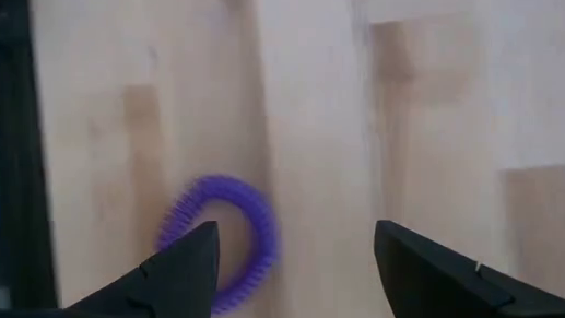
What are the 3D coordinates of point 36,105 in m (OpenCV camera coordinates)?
(-0.105, -0.023, 0.147)

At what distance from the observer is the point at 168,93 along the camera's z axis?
0.146 metres

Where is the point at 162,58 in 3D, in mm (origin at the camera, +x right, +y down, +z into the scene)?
(-50, -42, 146)

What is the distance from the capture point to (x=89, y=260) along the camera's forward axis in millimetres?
143

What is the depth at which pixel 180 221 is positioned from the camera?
136 mm

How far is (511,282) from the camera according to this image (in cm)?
6.8

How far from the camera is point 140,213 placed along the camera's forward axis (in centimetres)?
14.3

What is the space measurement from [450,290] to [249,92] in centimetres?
10.3

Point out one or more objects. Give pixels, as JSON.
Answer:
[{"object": "purple coil", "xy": [225, 238]}]

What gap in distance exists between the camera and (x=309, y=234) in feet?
0.462

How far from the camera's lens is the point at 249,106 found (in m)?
0.144

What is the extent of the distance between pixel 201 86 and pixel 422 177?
96 mm

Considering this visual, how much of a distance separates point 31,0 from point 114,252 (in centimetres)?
11.4

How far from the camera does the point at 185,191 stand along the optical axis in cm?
14.3

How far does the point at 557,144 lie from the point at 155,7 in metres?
0.170
